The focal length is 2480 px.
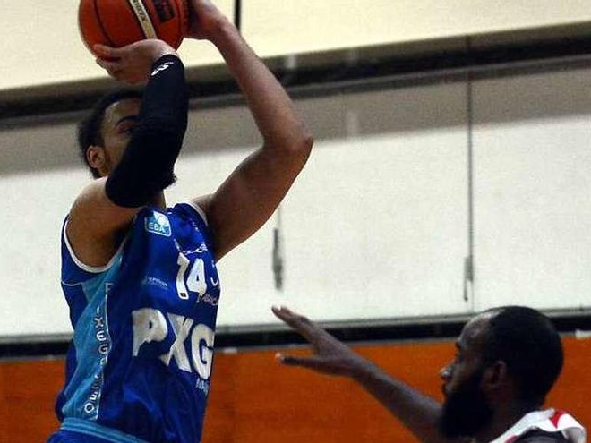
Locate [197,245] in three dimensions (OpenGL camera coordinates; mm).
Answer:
(-244, -60, -6167)

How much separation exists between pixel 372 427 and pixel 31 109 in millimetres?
4358

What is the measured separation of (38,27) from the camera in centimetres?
1552

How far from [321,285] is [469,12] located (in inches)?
72.3

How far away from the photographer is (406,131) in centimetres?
1408

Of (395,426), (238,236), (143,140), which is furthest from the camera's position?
(395,426)

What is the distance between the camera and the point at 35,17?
15.6 metres

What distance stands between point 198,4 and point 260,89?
0.29 meters

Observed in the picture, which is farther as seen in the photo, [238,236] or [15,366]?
[15,366]

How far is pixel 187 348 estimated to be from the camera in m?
5.87

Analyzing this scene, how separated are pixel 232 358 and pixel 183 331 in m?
7.94

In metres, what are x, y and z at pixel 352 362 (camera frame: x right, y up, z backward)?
(0.15, -0.38, -6.63)

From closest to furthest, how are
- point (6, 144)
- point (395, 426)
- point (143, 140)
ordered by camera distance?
point (143, 140) < point (395, 426) < point (6, 144)

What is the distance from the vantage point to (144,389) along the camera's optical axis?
569 centimetres

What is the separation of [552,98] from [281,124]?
278 inches

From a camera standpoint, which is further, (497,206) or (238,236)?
(497,206)

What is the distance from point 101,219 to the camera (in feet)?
18.7

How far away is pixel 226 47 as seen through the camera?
645cm

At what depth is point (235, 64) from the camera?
21.3 feet

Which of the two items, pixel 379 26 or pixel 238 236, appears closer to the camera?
pixel 238 236

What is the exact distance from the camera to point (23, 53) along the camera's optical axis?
15.6 meters

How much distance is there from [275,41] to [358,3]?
0.57 m

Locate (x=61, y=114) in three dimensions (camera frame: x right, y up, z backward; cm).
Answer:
(-152, 70, -1606)
